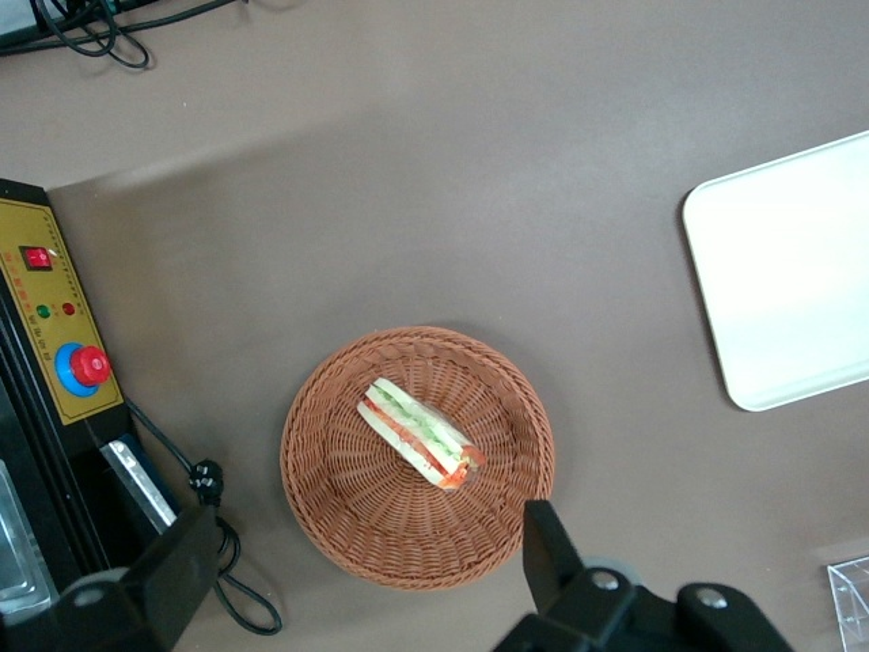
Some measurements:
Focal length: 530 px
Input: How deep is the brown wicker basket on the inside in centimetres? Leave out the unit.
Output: 4.8
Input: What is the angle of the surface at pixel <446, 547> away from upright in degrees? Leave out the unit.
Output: 43
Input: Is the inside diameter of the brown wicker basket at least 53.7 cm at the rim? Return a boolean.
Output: false
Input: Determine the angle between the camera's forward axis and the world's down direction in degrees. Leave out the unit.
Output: 5
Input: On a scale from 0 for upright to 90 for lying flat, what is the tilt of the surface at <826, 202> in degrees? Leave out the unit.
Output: 89
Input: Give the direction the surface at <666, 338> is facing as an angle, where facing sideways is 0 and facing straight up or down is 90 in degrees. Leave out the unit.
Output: 90
